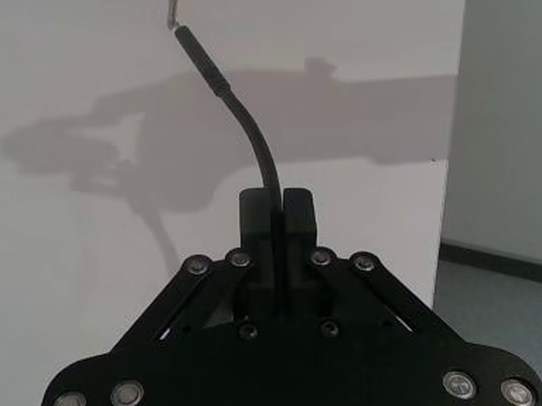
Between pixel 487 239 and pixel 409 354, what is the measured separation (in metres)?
1.182

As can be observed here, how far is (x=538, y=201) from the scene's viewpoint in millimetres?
1082

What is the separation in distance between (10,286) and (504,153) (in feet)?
3.127

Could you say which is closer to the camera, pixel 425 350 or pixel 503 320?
pixel 425 350

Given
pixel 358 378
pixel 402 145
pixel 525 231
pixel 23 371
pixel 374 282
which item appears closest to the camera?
pixel 358 378

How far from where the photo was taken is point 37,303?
233 mm

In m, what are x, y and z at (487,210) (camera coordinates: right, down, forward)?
(0.439, 0.013, 1.140)

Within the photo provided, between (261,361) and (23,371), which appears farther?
(23,371)

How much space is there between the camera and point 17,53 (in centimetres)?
34.0

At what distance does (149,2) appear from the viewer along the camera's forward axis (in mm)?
371

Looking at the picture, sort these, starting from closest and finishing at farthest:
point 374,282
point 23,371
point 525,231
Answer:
point 374,282 < point 23,371 < point 525,231

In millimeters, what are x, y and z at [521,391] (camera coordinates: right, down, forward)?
(47, 35, 106)

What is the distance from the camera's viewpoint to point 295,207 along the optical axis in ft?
0.550

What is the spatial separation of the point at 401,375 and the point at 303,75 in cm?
23.8

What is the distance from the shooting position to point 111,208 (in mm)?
263

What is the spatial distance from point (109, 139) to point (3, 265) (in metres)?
0.084

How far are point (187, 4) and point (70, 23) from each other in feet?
0.258

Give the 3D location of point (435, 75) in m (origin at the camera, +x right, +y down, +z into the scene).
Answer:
(0.094, -0.073, 0.317)

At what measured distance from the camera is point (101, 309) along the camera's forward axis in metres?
0.232

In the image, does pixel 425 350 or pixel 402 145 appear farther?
pixel 402 145

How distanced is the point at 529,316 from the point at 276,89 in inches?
43.43

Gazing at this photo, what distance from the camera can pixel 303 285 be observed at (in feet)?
0.499

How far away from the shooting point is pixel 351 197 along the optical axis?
0.871ft
